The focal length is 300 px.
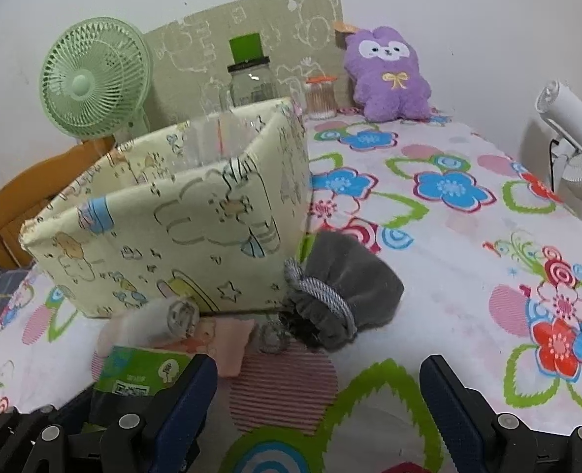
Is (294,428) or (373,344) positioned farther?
(373,344)

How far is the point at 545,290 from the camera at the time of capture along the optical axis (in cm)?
14.3

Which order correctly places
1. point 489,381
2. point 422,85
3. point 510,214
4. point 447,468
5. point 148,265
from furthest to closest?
point 422,85
point 510,214
point 148,265
point 489,381
point 447,468

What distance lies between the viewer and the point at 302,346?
0.159 meters

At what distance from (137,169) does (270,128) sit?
199 millimetres

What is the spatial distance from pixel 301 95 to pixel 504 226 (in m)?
0.508

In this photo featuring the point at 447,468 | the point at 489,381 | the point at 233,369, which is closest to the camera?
the point at 447,468

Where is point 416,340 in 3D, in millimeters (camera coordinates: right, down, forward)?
(67, 54, 145)

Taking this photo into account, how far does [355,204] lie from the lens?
0.266m

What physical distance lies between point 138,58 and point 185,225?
398 mm

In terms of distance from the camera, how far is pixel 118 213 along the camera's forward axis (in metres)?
0.144

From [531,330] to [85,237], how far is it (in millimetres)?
270

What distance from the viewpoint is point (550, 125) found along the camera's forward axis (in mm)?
447

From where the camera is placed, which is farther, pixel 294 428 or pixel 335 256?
pixel 335 256

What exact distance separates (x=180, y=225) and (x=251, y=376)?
0.087 m

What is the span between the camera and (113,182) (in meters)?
0.272

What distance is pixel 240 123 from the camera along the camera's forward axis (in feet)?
0.856

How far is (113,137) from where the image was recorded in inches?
24.69

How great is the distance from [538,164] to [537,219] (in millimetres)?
659

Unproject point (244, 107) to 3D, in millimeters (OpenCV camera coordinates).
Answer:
(-43, -118, 256)

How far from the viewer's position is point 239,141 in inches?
10.52

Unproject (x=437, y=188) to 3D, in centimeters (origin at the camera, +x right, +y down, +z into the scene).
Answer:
(13.8, -4.9, 26.5)

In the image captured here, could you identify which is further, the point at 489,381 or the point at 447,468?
the point at 489,381
